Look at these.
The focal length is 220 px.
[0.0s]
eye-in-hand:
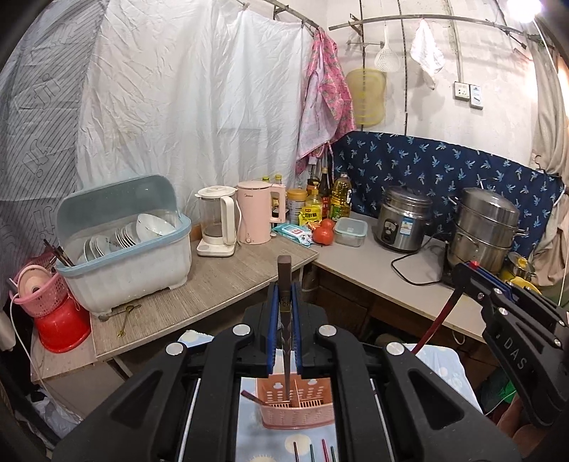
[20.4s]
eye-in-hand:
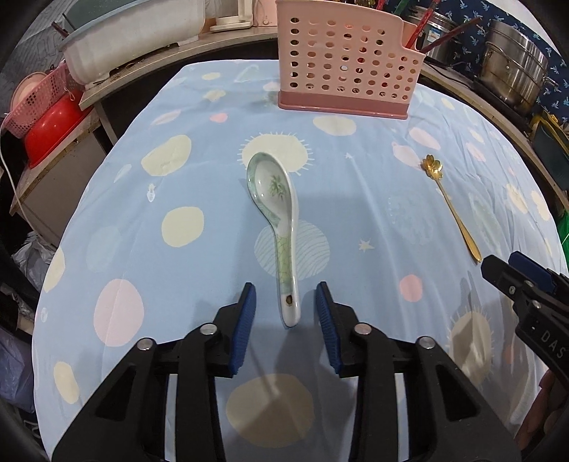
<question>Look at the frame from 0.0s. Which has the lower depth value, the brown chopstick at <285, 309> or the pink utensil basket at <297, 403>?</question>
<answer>the brown chopstick</answer>
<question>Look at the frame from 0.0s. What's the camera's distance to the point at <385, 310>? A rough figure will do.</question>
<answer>approx. 0.74 m</answer>
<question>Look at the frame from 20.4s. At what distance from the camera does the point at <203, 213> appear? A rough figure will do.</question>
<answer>approx. 0.15 m</answer>
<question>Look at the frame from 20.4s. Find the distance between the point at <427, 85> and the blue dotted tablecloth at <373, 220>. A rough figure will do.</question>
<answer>approx. 0.65 m</answer>
